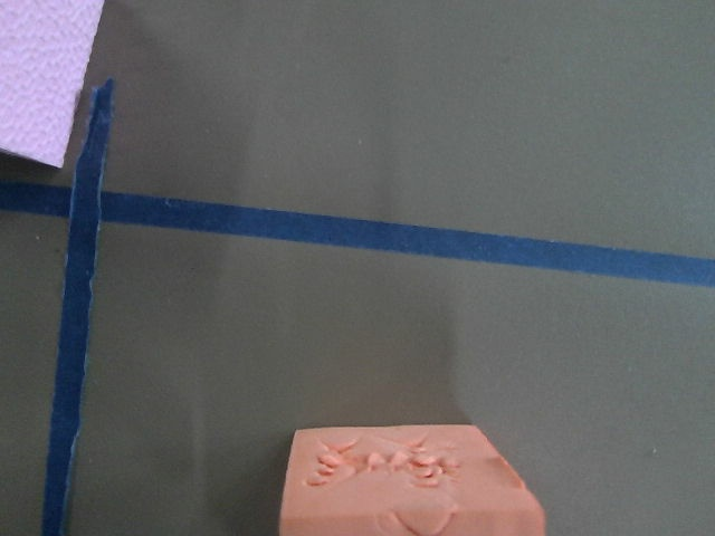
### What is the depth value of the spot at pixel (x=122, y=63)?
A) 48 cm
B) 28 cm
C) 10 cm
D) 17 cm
D

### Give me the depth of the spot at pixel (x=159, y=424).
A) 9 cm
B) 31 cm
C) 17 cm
C

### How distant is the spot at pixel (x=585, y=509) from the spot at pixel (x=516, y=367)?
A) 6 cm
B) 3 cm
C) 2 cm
A

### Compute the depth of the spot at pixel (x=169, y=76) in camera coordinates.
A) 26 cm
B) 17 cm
B

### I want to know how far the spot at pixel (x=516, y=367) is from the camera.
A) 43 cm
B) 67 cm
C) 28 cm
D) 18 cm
D

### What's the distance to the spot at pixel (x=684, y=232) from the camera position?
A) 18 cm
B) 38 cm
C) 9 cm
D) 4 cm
A

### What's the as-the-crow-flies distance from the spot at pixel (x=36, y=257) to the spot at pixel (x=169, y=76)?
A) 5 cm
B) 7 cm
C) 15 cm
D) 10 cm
B

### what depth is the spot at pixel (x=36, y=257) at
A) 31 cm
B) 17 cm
B

